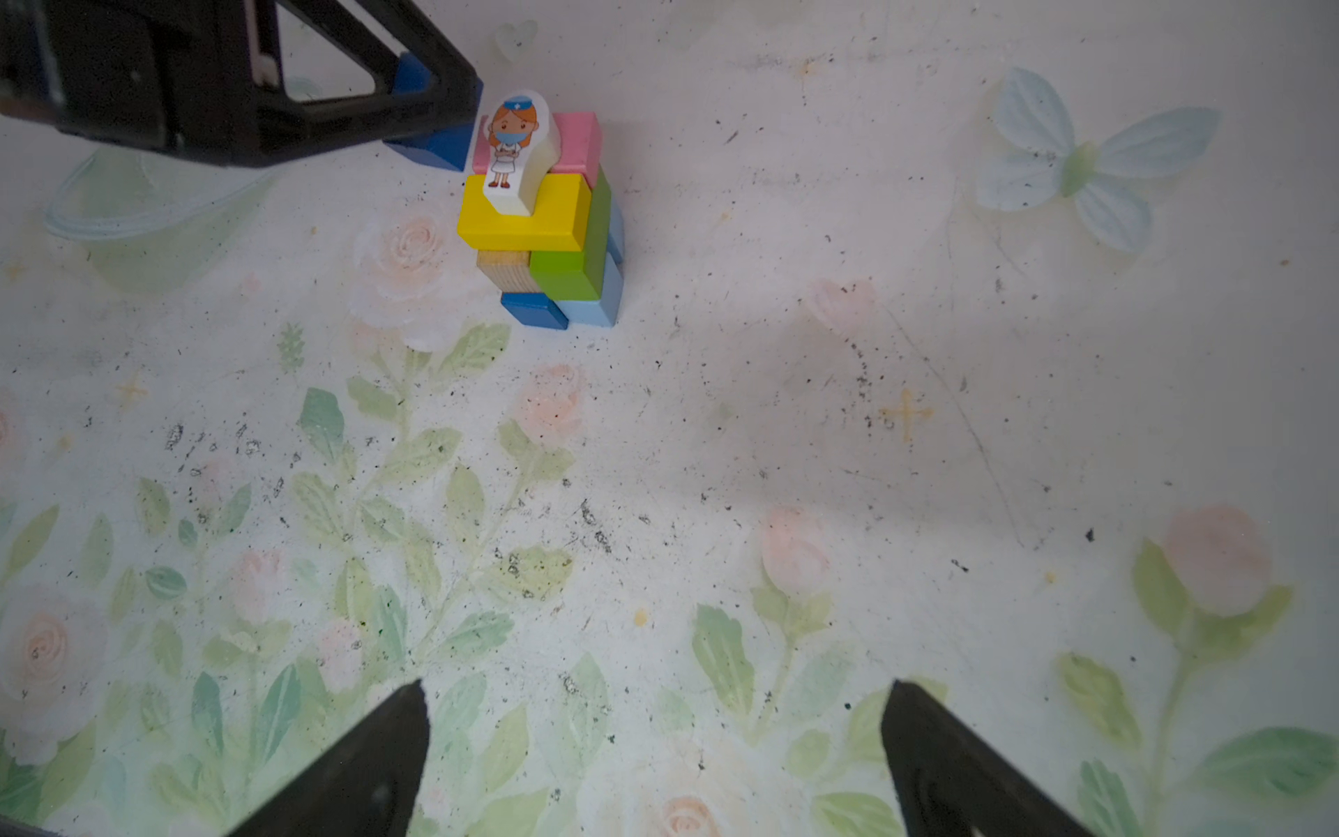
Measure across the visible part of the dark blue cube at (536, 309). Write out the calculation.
True size ≈ 3.5 cm
Edge pixels: (502, 304), (563, 313)
Apparent size = √((563 - 502)² + (313 - 304)²) = 62 px
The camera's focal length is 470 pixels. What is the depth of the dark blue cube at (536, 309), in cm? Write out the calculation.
Distance = focal length × true size / apparent size = 470 × 3.5 / 62 = 26.5 cm
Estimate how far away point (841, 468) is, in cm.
24.7
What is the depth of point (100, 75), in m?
0.081
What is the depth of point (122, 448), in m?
0.341
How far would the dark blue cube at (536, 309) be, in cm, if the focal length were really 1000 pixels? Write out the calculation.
Distance = focal length × true size / apparent size = 1000 × 3.5 / 62 = 56.5 cm
